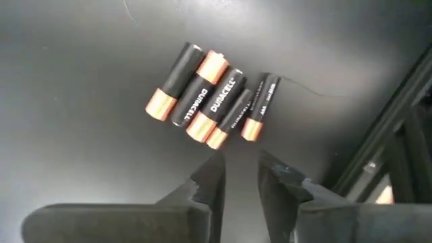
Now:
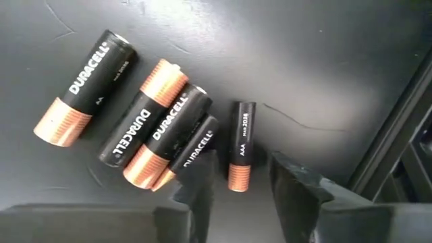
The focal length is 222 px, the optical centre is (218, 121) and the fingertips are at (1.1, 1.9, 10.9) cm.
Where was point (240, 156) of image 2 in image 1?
[259, 115]
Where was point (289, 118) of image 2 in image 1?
[305, 88]
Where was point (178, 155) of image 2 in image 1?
[223, 118]
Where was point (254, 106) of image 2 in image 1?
[278, 79]
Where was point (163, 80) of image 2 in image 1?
[212, 66]
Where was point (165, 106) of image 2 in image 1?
[214, 84]
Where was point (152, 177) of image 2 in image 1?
[205, 134]
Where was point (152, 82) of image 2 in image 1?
[204, 67]
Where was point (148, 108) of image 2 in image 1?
[205, 87]
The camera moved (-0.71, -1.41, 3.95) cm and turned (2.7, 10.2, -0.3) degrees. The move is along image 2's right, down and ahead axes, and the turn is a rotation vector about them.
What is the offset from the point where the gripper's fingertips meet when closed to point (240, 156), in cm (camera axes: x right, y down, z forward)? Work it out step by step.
Same point in image 1: (259, 115)
Lens distortion: small
Without the rotation = (259, 115) rotated by (-2.7, -10.2, 0.3) degrees = (219, 126)
Disparity in y = 126 - 156 = -30 px
Pixels from centre = 126 - 121 = 5 px
Depth = (focal length * move down - pixels from centre * move ahead) / disparity = (222 * (-1.41) - 5 * 3.95) / (-30) = (-313.02 - 19.75) / (-30) = -332.77 / (-30) = 11.1 cm
Right of the camera = (x - centre x) * depth / focal length = (240 - 218) * 11.1 / 222 = 1.1 cm
Down from the camera = (y - centre y) * depth / focal length = (156 - 121) * 11.1 / 222 = 1.8 cm
From the fingertips = (right, down, depth) - fingertips = (1.1, 1.8, 11.1) - (1.1, 1.9, 10.9) = (0.0, -0.1, 0.2) cm
Would closing now pinch that exact spot? yes
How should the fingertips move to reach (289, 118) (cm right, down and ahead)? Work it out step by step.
Same point in image 1: (305, 88)
Lens distortion: small
Without the rotation = (305, 88) rotated by (-2.7, -10.2, 0.3) degrees = (262, 100)
Disparity in x = 262 - 289 = -27 px
Pixels from centre = 262 - 218 = 44 px
Depth = (focal length * move right - pixels from centre * move ahead) / disparity = (222 * (-0.71) - 44 * 3.95) / (-27) = (-157.62 - 173.8) / (-27) = -331.42 / (-27) = 12.3 cm
Right of the camera = (x - centre x) * depth / focal length = (289 - 218) * 12.3 / 222 = 3.9 cm
Down from the camera = (y - centre y) * depth / focal length = (118 - 121) * 12.3 / 222 = -0.2 cm
From the fingertips = (right, down, depth) - fingertips = (3.9, -0.2, 12.3) - (1.1, 1.9, 10.9) = (2.8, -2.1, 1.4) cm
Would closing now pinch that exact spot? no
